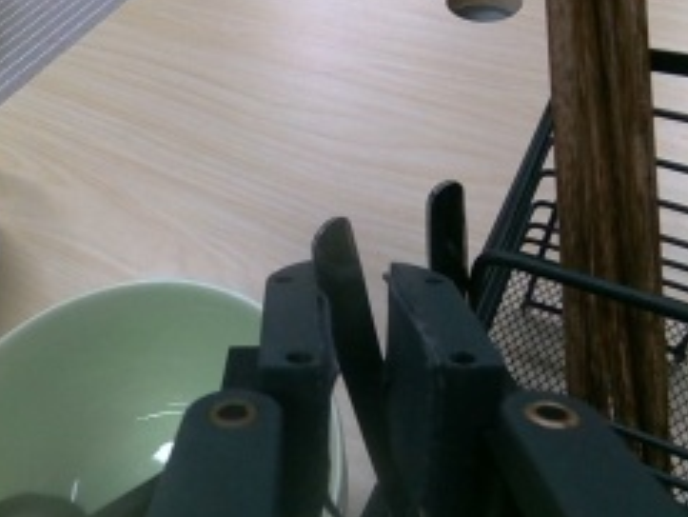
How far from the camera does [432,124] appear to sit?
357 millimetres

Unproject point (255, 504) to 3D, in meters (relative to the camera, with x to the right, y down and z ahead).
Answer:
(-0.008, 0.022, 0.056)

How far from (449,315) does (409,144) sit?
0.271 meters

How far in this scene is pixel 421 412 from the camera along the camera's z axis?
81mm

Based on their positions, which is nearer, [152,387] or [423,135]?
[152,387]

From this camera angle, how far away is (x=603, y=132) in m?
0.167

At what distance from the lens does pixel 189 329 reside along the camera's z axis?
208 millimetres

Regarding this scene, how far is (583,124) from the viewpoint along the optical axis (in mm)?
164

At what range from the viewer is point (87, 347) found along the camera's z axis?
20.3 centimetres

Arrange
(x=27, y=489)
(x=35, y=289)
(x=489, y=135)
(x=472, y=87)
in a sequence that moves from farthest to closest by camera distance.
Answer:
(x=472, y=87) → (x=489, y=135) → (x=35, y=289) → (x=27, y=489)

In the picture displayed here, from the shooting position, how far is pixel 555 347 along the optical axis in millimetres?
269

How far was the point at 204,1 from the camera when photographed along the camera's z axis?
0.454 m

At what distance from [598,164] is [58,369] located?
17.6cm

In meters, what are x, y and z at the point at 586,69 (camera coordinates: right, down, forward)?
(0.062, -0.048, 0.164)

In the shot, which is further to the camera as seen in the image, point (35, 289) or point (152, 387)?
point (35, 289)

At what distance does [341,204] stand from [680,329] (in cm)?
16.4

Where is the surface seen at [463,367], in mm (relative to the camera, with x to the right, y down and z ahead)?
(14, 13, 75)

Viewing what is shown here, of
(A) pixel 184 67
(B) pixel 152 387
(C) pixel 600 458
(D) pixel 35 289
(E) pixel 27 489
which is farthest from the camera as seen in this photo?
(A) pixel 184 67

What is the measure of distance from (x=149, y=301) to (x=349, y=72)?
240mm

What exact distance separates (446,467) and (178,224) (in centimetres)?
26.9

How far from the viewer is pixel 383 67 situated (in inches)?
15.40

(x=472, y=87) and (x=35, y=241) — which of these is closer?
(x=35, y=241)

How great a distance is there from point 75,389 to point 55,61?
0.300 m
